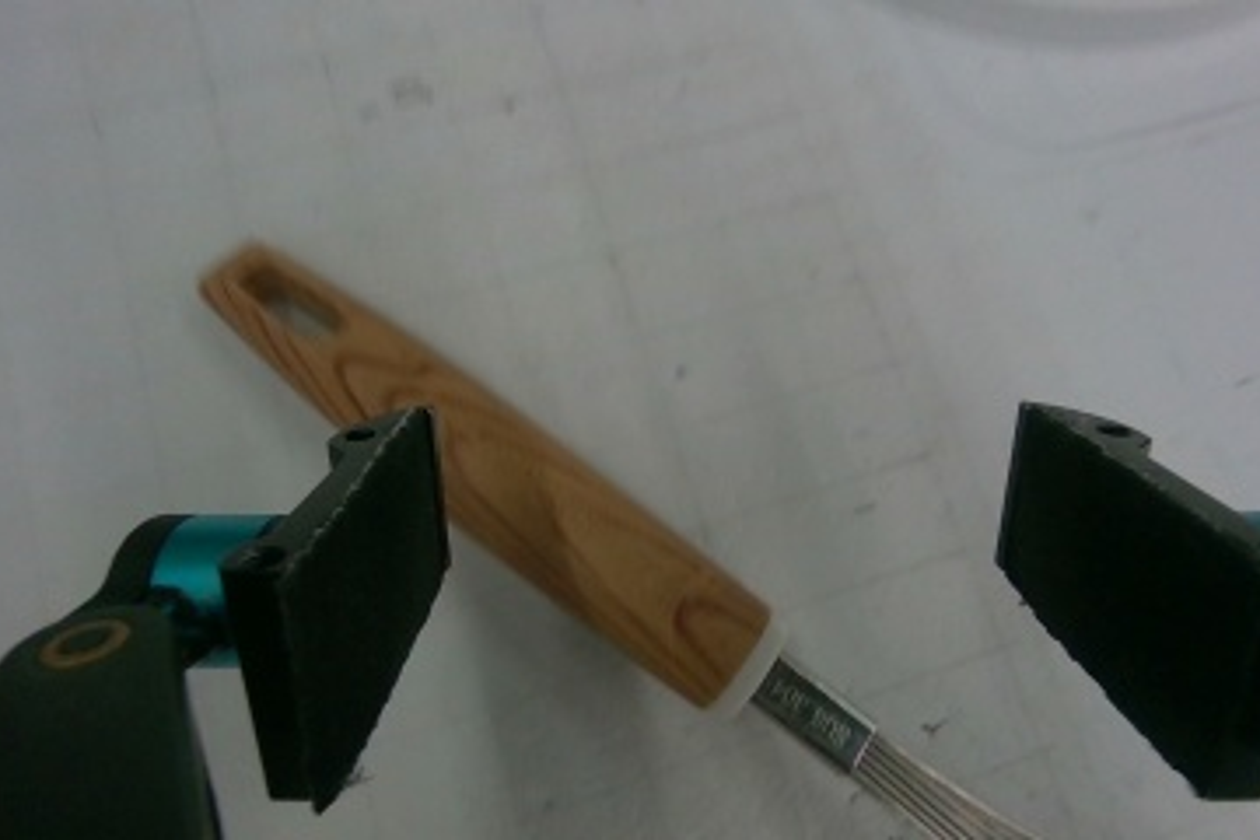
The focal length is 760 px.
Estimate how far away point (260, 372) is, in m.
0.143
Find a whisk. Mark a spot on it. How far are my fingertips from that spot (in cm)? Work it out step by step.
Where the fingertips would meet: pixel (703, 463), depth: about 11.2 cm
Whisk: pixel (537, 516), depth: about 11.4 cm
Forward = object depth - fingertip depth = 11.4 - 11.2 = 0.2 cm
Right of the fingertips: about -2.5 cm
Down from the fingertips: about 0.8 cm
Straight-line distance = sqrt(forward^2 + right^2 + down^2) = sqrt(0.2^2 + (-2.5)^2 + 0.8^2) = 2.6 cm
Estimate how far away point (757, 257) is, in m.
0.154
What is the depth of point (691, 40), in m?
0.163
